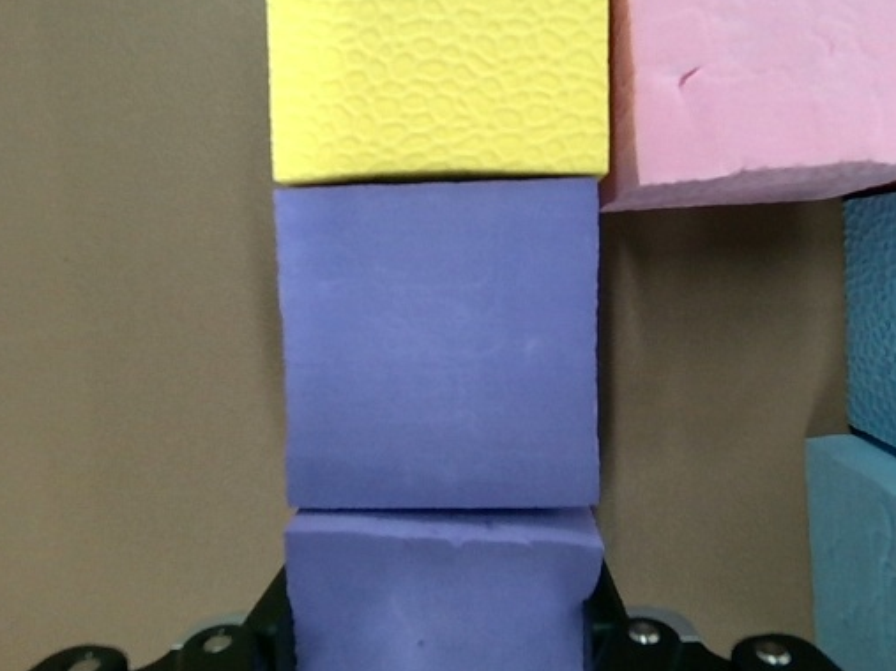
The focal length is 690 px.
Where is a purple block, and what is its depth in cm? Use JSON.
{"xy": [444, 601], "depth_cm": 12.5}
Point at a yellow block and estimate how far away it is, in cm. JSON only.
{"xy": [437, 37], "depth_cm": 11.8}
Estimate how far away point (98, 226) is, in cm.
18.8
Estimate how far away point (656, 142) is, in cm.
12.1
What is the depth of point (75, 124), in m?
0.186
